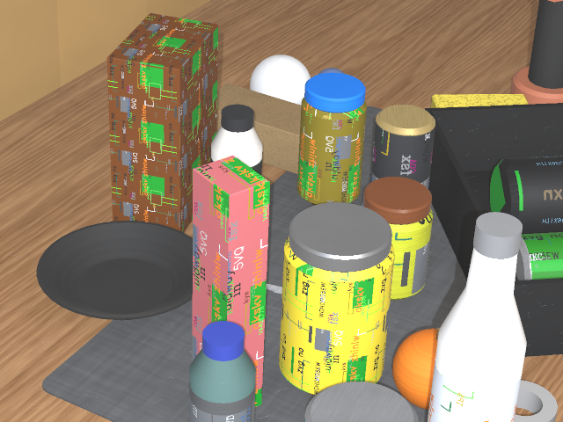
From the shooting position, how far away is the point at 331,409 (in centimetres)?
101.5

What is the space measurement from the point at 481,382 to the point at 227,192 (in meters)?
0.217

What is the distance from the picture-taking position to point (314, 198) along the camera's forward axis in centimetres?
130.9

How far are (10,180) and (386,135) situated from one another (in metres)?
0.393

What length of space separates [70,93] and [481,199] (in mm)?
475

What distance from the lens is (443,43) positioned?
164.6 cm

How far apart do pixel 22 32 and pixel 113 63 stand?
331 millimetres

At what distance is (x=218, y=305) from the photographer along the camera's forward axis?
1.001 m

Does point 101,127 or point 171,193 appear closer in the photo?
point 171,193

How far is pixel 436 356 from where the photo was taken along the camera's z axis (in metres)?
0.936

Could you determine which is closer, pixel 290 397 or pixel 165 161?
pixel 290 397

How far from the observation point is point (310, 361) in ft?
3.472

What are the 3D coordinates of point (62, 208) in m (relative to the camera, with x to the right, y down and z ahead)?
(-0.210, -0.002, 1.302)

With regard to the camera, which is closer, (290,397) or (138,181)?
(290,397)

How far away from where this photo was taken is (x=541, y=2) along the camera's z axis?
144.2 centimetres

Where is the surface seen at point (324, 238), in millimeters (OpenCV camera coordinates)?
(32, 21, 1024)

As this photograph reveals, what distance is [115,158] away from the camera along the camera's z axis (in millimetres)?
1240

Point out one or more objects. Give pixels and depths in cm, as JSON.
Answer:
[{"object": "ball", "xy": [281, 78], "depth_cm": 143.0}, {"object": "jar", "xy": [335, 296], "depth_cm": 101.9}]
